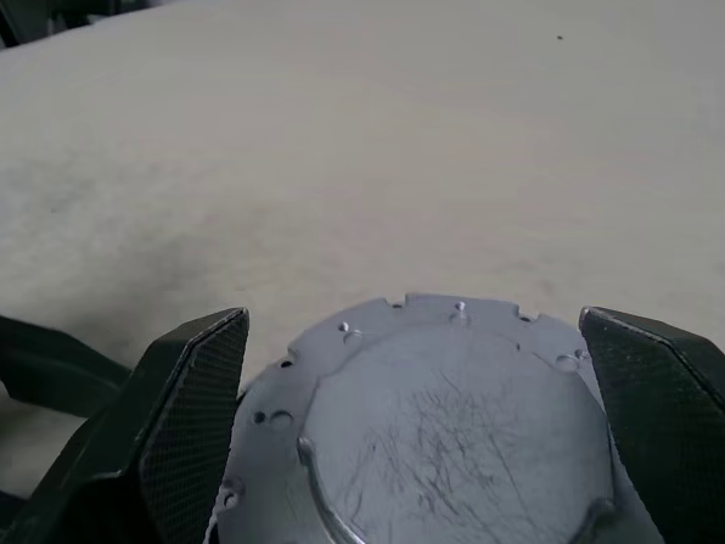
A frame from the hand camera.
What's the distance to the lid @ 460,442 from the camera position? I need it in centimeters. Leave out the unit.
8.1
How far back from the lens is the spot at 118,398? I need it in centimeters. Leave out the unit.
6.4
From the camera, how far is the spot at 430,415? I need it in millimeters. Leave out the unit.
86
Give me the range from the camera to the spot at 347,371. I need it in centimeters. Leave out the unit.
9.6
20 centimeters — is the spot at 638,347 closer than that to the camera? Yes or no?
Yes
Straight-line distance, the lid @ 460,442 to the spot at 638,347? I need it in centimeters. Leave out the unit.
3.3
